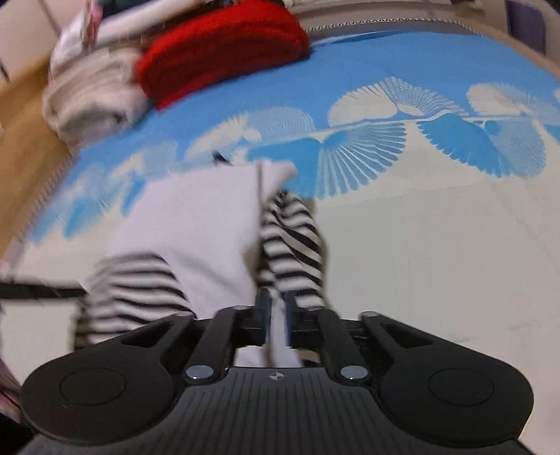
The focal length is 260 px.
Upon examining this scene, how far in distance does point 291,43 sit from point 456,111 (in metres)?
0.528

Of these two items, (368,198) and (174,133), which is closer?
(368,198)

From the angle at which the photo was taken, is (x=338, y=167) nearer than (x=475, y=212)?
No

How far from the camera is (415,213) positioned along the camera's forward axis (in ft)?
0.877

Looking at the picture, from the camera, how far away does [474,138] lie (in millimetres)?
300

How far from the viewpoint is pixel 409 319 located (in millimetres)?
205

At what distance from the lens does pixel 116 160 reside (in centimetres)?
68.7

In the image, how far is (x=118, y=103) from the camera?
0.732 m

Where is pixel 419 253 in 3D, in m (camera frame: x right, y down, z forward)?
(0.144, 0.018, 0.239)

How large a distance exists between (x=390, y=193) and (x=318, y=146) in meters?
0.152

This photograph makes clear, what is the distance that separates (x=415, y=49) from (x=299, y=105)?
1.518ft

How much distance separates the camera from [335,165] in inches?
14.02

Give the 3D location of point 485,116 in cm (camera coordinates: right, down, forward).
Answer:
(36.8, -21.1, 31.7)

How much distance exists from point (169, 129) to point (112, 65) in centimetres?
45.2

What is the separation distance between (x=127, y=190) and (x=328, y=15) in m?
1.134

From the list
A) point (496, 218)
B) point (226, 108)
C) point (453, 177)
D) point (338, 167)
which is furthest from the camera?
point (226, 108)

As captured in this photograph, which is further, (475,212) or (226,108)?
(226,108)

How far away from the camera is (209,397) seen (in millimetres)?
48

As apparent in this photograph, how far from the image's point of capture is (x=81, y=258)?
0.442m

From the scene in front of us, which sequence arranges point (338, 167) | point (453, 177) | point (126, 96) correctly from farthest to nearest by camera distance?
point (126, 96)
point (338, 167)
point (453, 177)

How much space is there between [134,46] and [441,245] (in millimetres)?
1095

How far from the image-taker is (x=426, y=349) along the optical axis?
0.199 ft

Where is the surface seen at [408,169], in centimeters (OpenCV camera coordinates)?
(17.2, -8.7, 30.7)
